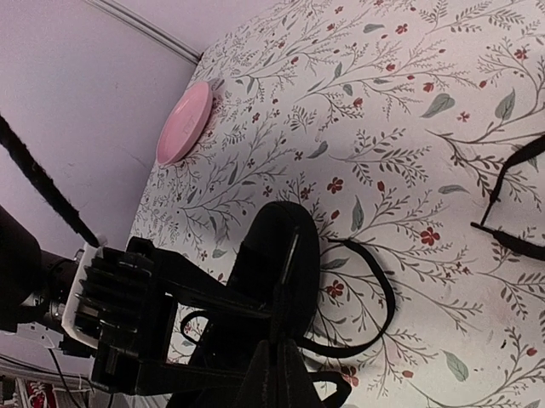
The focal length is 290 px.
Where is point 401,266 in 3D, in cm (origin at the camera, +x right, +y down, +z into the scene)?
(9.4, 4.7, 19.7)

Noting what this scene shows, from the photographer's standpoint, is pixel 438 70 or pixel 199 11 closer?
pixel 438 70

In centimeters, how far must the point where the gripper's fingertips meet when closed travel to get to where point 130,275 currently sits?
10.6

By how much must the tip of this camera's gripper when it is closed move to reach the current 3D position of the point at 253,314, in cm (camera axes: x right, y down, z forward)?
(-1.5, 2.2, 8.9)

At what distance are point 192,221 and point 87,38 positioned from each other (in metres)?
0.618

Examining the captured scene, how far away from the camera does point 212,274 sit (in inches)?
14.09

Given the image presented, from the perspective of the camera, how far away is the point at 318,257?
0.235 metres

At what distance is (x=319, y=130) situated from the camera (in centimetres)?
30.7

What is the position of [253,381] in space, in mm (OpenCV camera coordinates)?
(-5, 47, 67)

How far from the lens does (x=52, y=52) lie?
0.525m

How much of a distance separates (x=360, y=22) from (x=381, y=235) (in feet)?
0.927

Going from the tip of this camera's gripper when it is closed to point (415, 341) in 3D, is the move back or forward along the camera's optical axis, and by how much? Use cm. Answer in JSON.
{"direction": "forward", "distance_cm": 7.5}

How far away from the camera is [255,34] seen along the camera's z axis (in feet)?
1.775

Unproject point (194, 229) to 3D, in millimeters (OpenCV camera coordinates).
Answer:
(-119, 41, 426)

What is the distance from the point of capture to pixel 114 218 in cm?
70.0

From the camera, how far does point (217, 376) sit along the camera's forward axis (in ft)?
0.487

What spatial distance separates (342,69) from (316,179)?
143 mm

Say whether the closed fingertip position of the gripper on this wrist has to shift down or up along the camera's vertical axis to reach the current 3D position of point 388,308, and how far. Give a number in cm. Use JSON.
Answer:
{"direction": "down", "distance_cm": 2.5}

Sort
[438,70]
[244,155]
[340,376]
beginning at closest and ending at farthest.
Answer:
[340,376], [438,70], [244,155]

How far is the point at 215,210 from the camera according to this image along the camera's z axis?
40.4 cm

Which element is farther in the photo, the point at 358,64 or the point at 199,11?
the point at 199,11

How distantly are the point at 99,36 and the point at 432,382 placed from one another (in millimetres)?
933

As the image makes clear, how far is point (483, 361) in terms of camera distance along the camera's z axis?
0.130 metres

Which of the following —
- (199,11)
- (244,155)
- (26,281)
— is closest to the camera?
(26,281)

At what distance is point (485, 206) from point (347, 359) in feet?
0.503

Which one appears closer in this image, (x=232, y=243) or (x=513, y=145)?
(x=513, y=145)

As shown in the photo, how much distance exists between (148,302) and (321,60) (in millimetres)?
342
